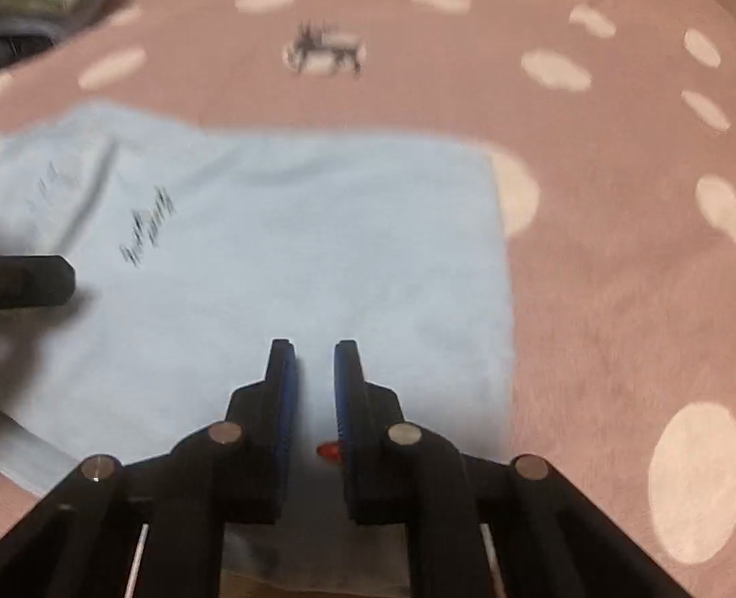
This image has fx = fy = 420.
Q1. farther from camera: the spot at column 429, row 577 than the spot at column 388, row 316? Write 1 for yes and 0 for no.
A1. 0

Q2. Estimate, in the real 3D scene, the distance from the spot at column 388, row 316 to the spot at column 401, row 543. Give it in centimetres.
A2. 7.2 cm

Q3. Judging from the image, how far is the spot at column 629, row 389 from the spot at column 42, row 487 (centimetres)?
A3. 21.9 cm

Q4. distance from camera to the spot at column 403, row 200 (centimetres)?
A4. 15.7 cm

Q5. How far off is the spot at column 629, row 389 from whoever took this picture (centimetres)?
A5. 13.9 cm

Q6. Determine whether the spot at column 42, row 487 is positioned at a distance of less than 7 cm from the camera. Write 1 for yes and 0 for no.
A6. 0

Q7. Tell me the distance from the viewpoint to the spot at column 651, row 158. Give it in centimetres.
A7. 22.3 cm

